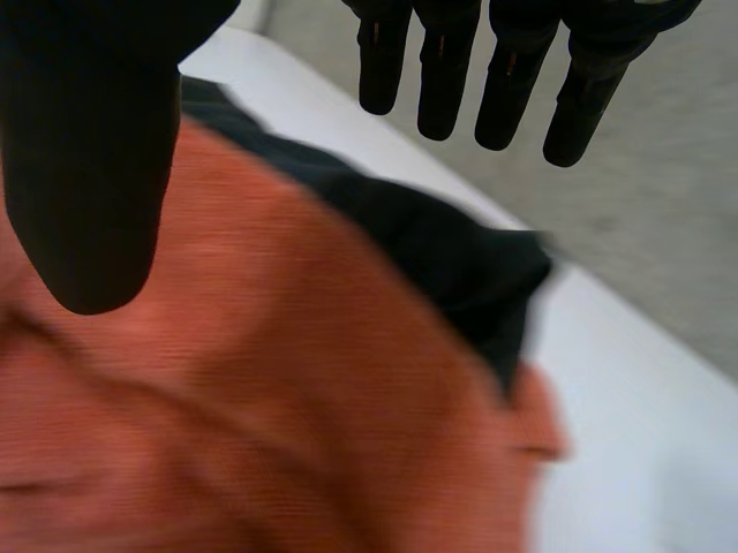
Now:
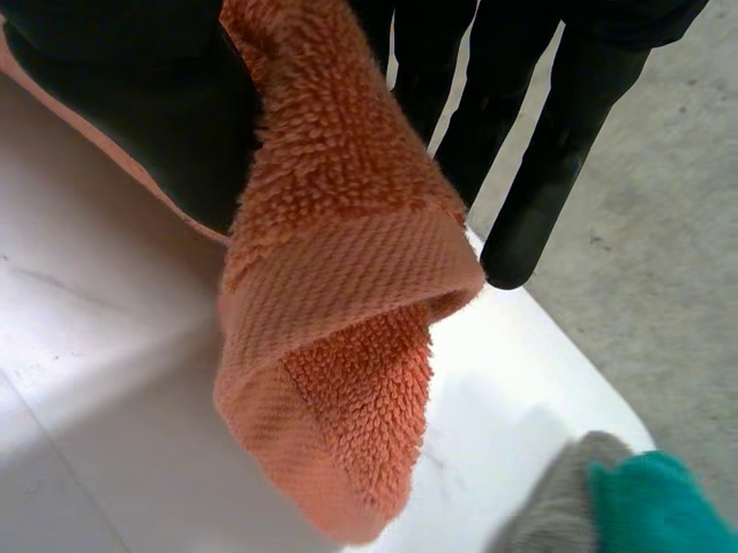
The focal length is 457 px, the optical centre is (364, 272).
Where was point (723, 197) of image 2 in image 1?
out of view
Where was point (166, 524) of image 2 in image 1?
out of view
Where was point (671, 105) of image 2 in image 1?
out of view
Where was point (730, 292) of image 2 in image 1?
out of view
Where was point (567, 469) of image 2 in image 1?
out of view
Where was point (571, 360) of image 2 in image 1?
out of view
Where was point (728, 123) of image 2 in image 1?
out of view
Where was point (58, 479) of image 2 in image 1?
out of view
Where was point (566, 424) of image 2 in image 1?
out of view
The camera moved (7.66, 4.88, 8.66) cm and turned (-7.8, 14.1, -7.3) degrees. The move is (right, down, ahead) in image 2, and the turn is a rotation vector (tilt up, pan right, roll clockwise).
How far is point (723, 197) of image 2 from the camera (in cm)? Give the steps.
Match in image 1: out of view, so can't triangulate
Estimated depth ~ 49.2 cm
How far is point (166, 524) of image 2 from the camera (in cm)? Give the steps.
Match in image 1: out of view, so can't triangulate
Estimated depth ~ 16.0 cm
